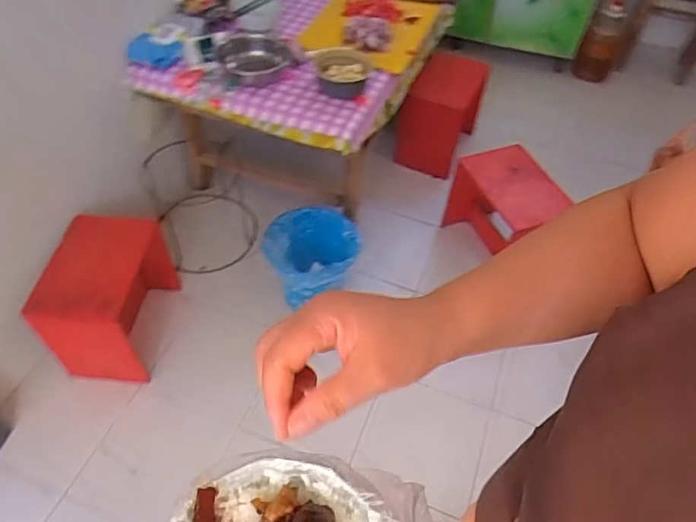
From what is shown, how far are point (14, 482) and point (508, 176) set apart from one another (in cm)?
154.7

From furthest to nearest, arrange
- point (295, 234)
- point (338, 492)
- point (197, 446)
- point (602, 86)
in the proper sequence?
point (602, 86) → point (295, 234) → point (197, 446) → point (338, 492)

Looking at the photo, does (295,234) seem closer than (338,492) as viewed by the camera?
No

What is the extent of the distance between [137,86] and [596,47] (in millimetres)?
2088

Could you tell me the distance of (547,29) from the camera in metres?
2.505

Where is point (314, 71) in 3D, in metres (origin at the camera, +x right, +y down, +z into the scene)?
(-0.094, -0.525, 1.474)

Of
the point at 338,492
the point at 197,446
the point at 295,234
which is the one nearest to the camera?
the point at 338,492

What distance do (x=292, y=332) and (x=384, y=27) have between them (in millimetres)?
1533

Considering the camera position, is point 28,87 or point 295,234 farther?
point 295,234

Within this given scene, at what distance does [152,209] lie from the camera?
168.8cm

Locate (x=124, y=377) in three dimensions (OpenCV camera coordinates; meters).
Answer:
(-0.600, 0.313, 1.426)

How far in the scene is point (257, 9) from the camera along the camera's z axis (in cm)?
158.1

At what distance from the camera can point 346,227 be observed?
1.551 meters

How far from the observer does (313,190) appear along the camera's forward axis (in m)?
1.821

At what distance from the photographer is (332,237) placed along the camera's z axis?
65.12 inches

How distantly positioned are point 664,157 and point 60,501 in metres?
1.748

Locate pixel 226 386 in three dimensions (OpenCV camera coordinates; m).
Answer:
(-0.324, 0.336, 1.420)

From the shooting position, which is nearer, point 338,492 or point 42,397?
point 338,492

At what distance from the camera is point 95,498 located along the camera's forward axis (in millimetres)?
1263

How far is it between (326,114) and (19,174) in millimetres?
828

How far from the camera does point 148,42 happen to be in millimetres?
1409

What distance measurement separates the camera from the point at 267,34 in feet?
5.088

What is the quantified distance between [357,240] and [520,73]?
1233 millimetres
